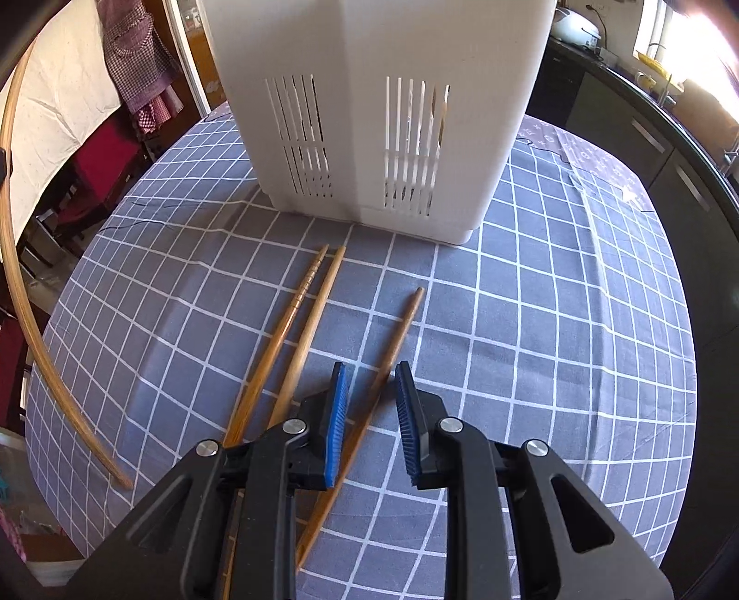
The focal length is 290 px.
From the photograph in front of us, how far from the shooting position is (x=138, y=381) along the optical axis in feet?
0.42

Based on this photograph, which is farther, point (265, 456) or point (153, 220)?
point (153, 220)

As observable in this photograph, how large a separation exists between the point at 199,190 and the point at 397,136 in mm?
184

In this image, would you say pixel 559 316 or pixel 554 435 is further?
pixel 559 316

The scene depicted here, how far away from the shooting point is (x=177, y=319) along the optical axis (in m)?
0.14

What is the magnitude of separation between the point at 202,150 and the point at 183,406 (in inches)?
10.07

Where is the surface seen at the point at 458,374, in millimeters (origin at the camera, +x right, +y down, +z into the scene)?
(44, 33, 129)

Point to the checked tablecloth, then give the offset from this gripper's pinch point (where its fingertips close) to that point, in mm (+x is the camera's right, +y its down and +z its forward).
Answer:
(554, 323), offset (106, -25, 8)

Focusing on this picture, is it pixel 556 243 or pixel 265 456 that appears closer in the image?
pixel 265 456

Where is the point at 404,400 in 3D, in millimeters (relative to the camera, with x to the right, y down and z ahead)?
(13, 34, 95)

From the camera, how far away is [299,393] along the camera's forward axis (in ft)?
0.42

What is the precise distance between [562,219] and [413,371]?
0.541 ft

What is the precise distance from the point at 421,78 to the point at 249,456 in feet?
0.45

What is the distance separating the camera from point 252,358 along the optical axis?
135 millimetres

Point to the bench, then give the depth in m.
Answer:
(578, 323), 0.136 m

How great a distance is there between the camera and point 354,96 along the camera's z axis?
9.1 centimetres

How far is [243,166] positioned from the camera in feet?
0.68

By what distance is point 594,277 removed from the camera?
0.490 ft

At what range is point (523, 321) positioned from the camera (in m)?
0.14
